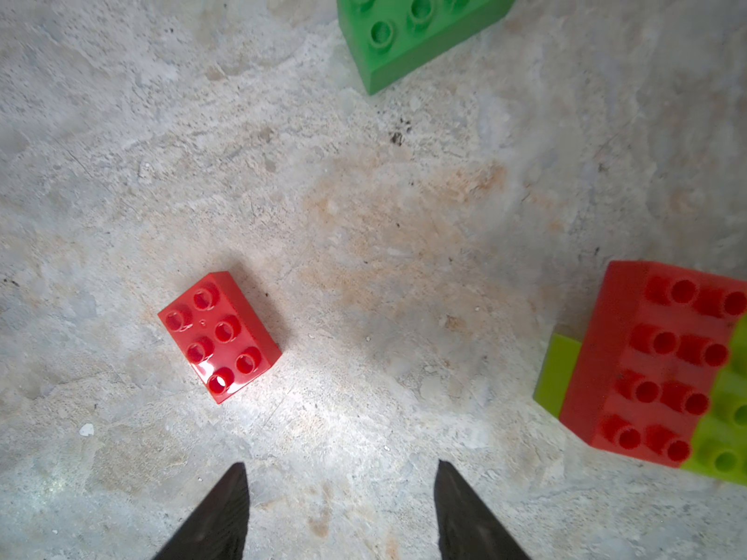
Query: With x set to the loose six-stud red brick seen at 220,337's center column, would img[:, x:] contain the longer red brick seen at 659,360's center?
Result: yes
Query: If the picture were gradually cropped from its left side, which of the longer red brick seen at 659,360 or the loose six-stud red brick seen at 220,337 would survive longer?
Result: the longer red brick
